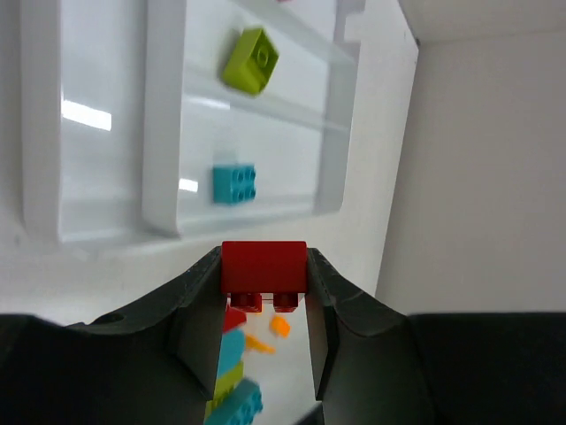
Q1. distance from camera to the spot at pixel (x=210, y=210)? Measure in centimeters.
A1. 29.3 centimeters.

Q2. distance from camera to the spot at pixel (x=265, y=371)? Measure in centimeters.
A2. 41.8 centimeters.

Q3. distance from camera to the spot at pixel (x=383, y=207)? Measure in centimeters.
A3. 69.7 centimeters.

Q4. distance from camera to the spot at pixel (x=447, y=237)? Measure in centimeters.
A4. 72.3 centimeters.

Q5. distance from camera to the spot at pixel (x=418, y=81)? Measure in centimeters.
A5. 77.3 centimeters.

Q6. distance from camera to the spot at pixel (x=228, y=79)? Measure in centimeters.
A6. 27.2 centimeters.

